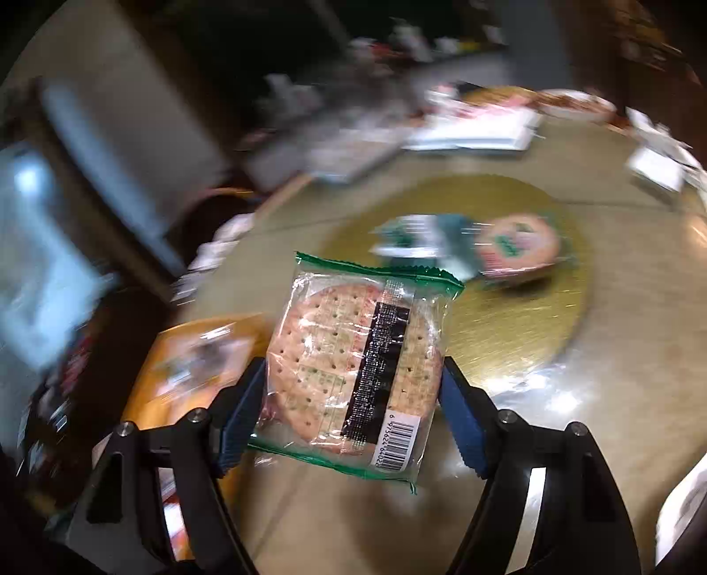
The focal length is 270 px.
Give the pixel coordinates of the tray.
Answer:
(176, 345)

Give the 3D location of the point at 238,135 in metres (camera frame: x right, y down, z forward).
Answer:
(-0.658, -0.910, 1.301)

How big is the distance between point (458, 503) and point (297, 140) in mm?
1589

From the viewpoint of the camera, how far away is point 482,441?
0.06 metres

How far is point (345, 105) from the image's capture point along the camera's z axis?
1.20 m

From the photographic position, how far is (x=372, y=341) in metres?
0.11

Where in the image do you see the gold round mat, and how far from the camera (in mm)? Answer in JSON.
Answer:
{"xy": [522, 309], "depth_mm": 189}

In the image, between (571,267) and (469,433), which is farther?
(571,267)

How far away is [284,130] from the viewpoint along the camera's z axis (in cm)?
128.6

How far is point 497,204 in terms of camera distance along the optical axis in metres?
0.28

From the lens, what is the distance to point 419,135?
0.49 metres

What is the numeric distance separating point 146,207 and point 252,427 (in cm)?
189.1

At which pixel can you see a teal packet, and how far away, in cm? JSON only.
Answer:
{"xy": [410, 234], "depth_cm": 27.1}

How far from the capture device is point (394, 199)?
1.254ft

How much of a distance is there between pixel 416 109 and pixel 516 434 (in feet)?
5.21

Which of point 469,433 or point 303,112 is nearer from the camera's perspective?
point 469,433

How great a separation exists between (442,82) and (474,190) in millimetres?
1396

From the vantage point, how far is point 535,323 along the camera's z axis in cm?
17.6

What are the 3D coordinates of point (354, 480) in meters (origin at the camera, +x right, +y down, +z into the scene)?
(0.002, 0.151, 0.180)

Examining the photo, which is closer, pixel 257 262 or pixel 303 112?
pixel 257 262
